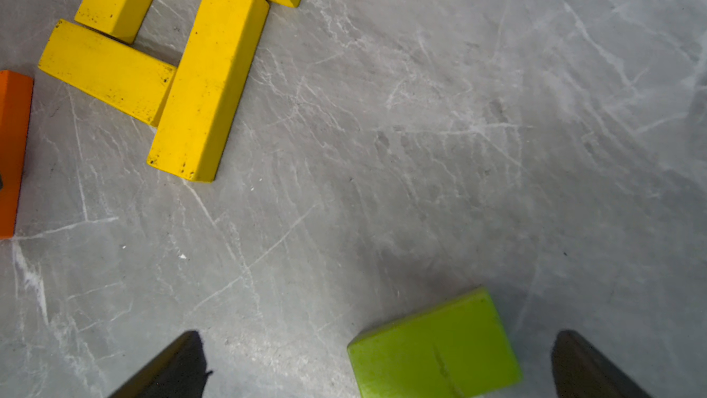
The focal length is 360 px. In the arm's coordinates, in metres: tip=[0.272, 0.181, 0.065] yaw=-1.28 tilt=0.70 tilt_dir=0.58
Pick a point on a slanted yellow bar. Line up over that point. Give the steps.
Slanted yellow bar: at (196, 120)
Going straight down, the gripper lands at: (407, 314)
Gap right in the image: about -0.099 m
Gap up in the image: about 0.076 m
Image right, in the arm's axes = (cos(yaw), sin(yaw)) = (cos(-1.28), sin(-1.28)) = (0.287, -0.958)
Image up, in the arm's axes = (-sin(yaw), cos(yaw)) = (0.958, 0.287)
Move = gap right * image right + gap up * image up = -0.099 * (0.287, -0.958) + 0.076 * (0.958, 0.287) = (0.044, 0.117) m
Target = tip + move = (0.272, 0.181) + (0.044, 0.117) = (0.316, 0.298) m
Length of the move = sqrt(0.044^2 + 0.117^2) = 0.125 m
Lined up before the move (within 0.02 m)? 0.125 >= 0.02, so no
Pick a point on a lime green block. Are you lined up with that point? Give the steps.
Lime green block: at (439, 356)
Going straight down, the gripper lands at: (407, 314)
Gap right in the image: about 0.013 m
Gap up in the image: about -0.012 m
Image right, in the arm's axes = (cos(yaw), sin(yaw)) = (cos(-1.28), sin(-1.28)) = (0.287, -0.958)
Image up, in the arm's axes = (-sin(yaw), cos(yaw)) = (0.958, 0.287)
Move = gap right * image right + gap up * image up = 0.013 * (0.287, -0.958) + (-0.012) * (0.958, 0.287) = (-0.008, -0.016) m
Target = tip + move = (0.272, 0.181) + (-0.008, -0.016) = (0.264, 0.165) m
Length of the move = sqrt((-0.008)^2 + (-0.016)^2) = 0.018 m
Lined up (within 0.02 m)? 0.018 < 0.02, so yes
